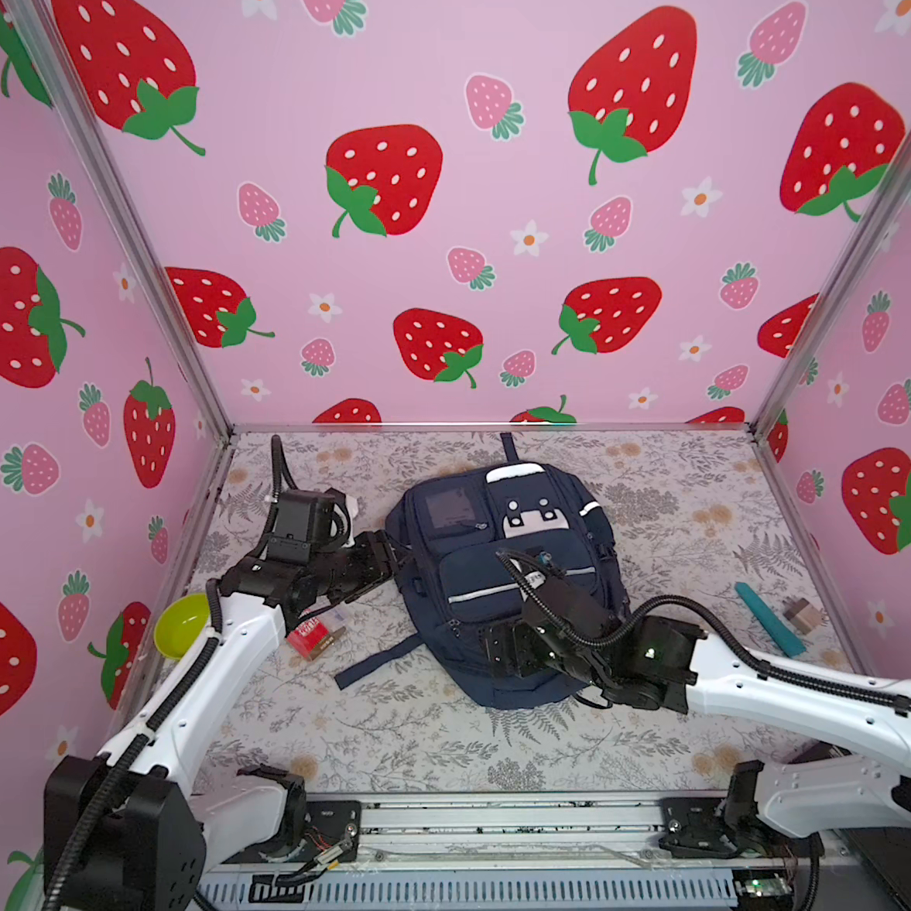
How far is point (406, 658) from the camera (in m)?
0.911
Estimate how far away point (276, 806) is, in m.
0.634
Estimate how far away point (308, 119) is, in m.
0.826
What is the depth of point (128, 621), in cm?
93.5
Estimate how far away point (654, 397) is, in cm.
123.5
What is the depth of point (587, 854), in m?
0.746
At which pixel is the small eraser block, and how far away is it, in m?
(806, 617), 0.934 m
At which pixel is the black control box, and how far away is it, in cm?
(895, 862), 69.9 cm
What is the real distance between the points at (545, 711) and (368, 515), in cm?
48.4
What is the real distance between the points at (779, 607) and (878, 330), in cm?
48.7
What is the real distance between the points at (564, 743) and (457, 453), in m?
0.603
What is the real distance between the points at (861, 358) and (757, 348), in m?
0.198
